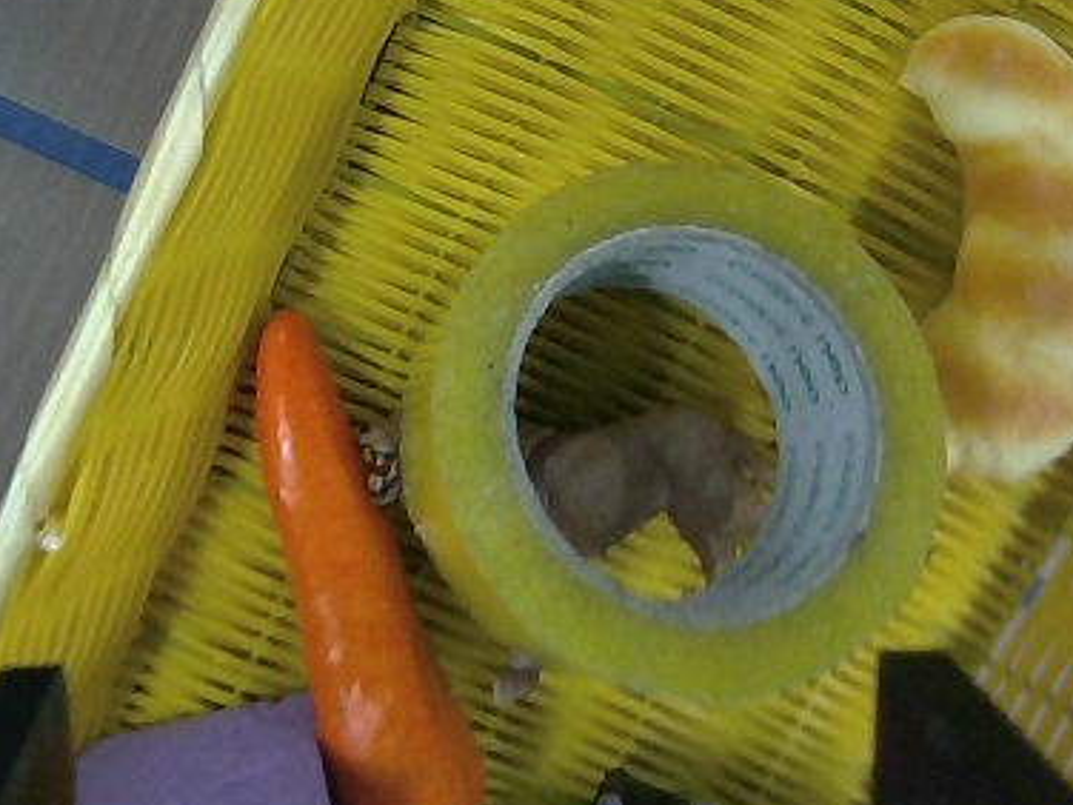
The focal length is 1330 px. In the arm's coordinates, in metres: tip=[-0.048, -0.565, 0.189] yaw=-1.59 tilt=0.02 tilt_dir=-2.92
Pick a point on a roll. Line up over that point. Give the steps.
Roll: at (743, 249)
Spot straight below the gripper: (426, 430)
Offset right in the picture ≈ 0.070 m
Offset up in the picture ≈ 0.032 m
Picture right, in the arm's axes = (cos(yaw), sin(yaw)) = (cos(-1.59), sin(-1.59)) = (-0.019, -1.000)
Picture up, in the arm's axes = (-sin(yaw), cos(yaw)) = (1.000, -0.019)
Move = offset right · picture right + offset up · picture up = 0.070 · (-0.019, -1.000) + 0.032 · (1.000, -0.019) = (0.031, -0.071) m
Target = tip + move = (-0.048, -0.565) + (0.031, -0.071) = (-0.017, -0.636) m
Length of the move = √(0.031² + (-0.071)²) = 0.077 m
Lined up before the move (within 0.02 m)? 0.077 ≥ 0.02, so no
